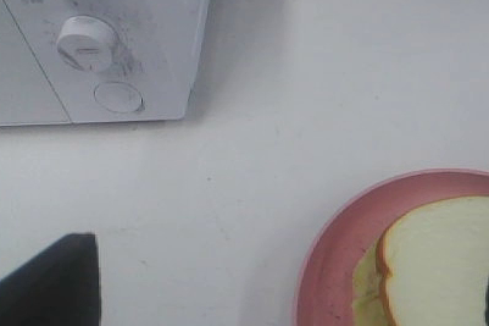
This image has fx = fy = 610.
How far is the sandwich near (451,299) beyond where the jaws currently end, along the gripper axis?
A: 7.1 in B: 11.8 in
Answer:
A
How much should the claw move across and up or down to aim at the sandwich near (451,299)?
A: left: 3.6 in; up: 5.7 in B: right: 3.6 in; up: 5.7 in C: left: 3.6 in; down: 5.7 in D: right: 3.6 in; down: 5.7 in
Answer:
D
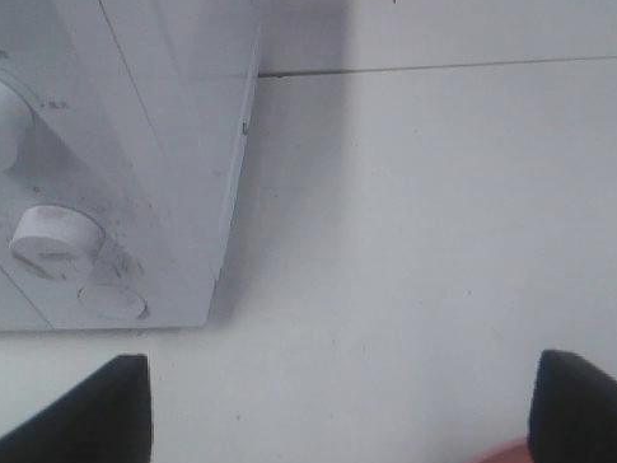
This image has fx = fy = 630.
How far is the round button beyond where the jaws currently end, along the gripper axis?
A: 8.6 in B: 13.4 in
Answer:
A
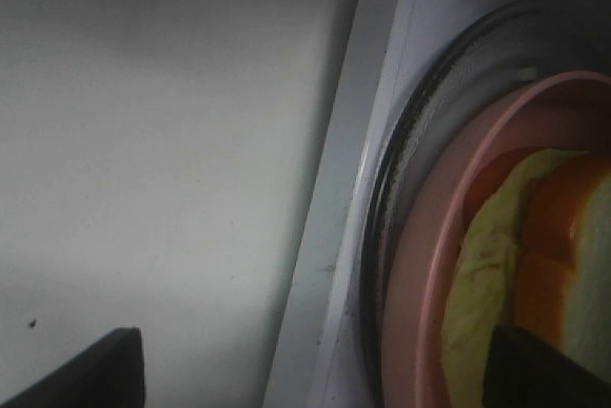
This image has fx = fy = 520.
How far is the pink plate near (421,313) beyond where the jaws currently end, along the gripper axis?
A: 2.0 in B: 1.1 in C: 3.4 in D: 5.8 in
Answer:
A
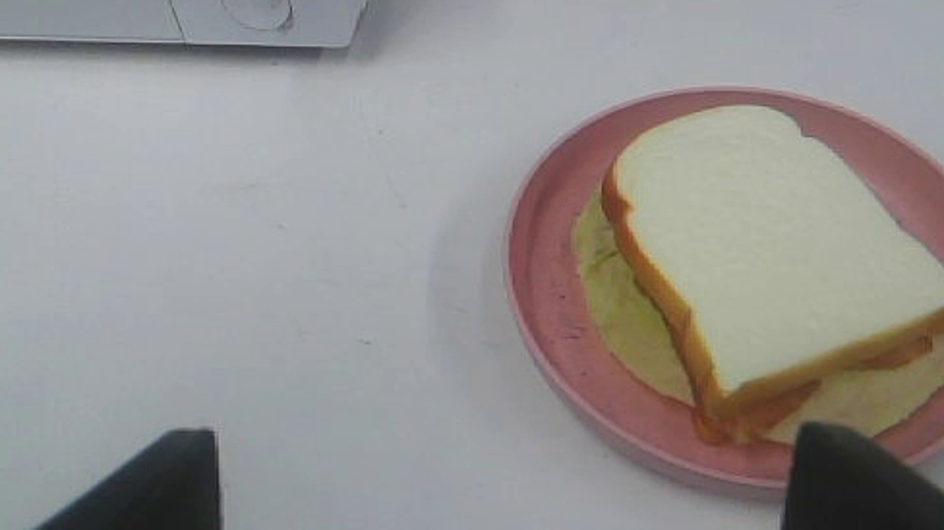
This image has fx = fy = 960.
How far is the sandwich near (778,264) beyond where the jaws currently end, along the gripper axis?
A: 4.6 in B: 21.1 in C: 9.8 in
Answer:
C
